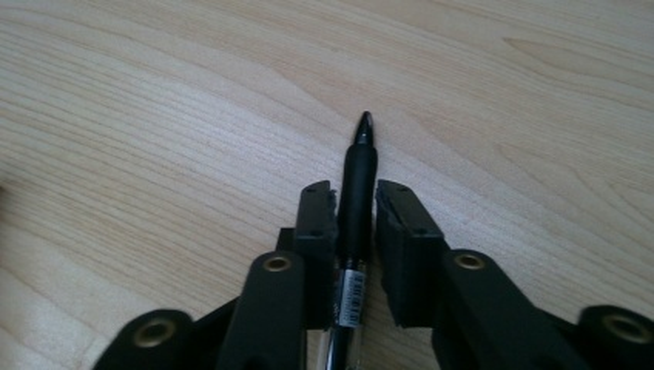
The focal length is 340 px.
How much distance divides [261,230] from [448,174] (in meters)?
0.069

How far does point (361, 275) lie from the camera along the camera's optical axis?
8.5 cm

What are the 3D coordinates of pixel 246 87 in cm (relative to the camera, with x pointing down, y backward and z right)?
(-4.0, -13.7, -3.3)

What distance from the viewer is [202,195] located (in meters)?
0.118

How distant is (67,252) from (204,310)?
5.2 cm

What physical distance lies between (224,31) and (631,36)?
18.0 cm

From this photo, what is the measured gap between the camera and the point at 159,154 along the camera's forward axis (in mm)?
125

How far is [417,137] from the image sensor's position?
0.127 m

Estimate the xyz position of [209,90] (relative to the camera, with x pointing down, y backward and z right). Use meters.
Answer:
(-0.039, -0.136, -0.048)

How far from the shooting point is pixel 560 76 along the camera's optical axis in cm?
13.9

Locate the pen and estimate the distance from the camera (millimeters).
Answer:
(355, 201), 93 millimeters

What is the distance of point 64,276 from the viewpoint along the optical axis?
0.107 m

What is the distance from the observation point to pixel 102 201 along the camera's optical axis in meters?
0.118

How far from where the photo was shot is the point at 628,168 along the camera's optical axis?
0.400ft

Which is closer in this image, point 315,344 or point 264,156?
point 315,344

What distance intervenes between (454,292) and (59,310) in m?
0.116

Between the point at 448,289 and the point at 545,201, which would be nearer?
the point at 448,289
